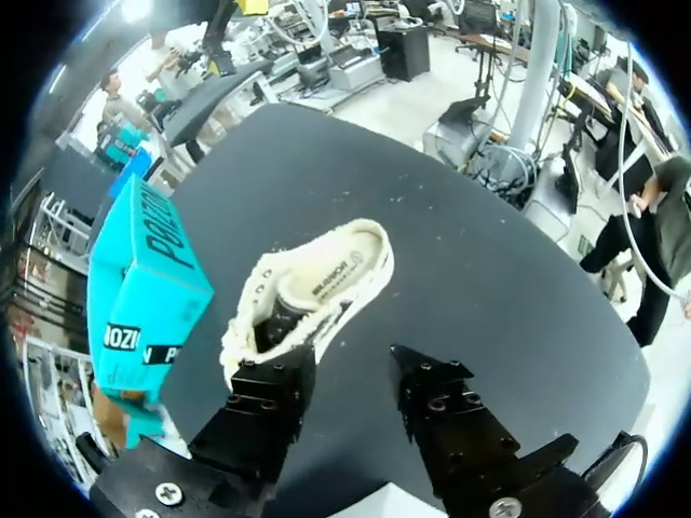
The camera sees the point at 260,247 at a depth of 33 cm.
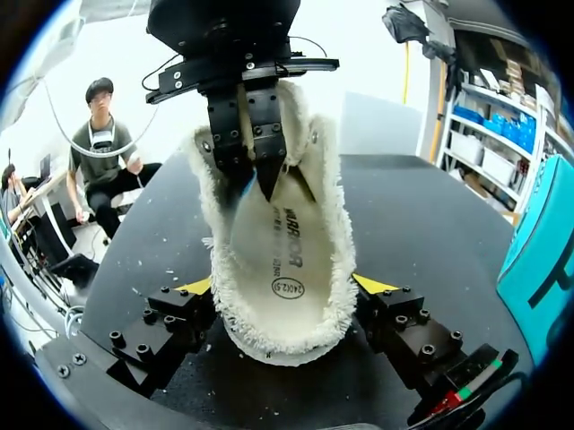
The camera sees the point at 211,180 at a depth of 10 cm.
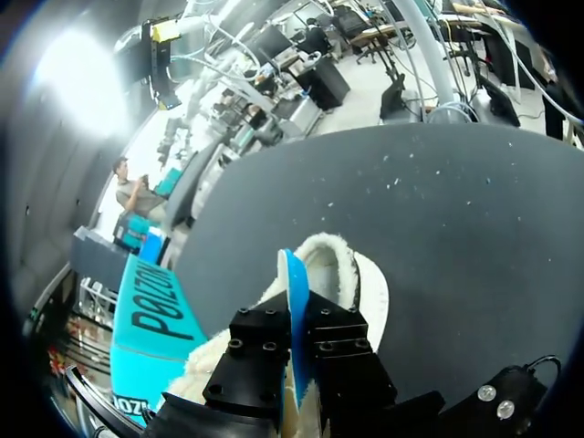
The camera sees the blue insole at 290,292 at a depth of 10 cm.
